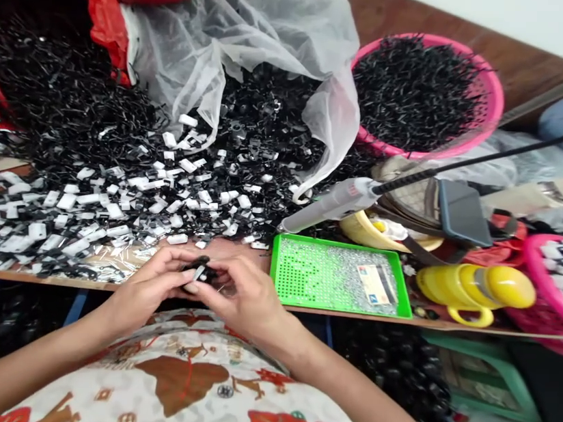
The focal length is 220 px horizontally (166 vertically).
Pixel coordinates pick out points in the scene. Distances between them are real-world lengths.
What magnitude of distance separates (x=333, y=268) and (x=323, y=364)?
207 millimetres

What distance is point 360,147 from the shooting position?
508 mm

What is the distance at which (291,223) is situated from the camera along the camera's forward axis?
0.343 metres

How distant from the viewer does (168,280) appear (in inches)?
7.96

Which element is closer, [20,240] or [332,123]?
[20,240]

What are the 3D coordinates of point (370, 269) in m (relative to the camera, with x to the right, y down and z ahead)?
(0.161, 0.149, 0.451)

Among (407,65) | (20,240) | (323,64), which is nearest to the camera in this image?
(20,240)

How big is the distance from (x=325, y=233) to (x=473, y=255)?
296 mm

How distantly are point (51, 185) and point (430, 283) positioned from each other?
0.718m

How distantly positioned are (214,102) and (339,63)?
0.237 m

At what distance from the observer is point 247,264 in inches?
9.81

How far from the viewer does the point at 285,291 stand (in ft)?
1.220

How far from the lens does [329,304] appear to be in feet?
1.286

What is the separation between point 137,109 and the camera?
0.332 metres

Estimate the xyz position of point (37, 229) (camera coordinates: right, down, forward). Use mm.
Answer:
(-345, 36, 240)

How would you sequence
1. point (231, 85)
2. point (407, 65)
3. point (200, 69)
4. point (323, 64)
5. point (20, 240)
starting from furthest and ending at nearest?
point (407, 65)
point (231, 85)
point (323, 64)
point (200, 69)
point (20, 240)

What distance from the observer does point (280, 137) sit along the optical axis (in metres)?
0.458

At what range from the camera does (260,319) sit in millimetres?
224

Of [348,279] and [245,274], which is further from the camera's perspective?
[348,279]

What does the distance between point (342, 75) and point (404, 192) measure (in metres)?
0.290

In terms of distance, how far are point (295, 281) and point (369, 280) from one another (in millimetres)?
146

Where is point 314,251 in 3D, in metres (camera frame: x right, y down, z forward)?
(0.058, 0.104, 0.433)

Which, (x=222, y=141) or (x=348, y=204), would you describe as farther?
(x=222, y=141)
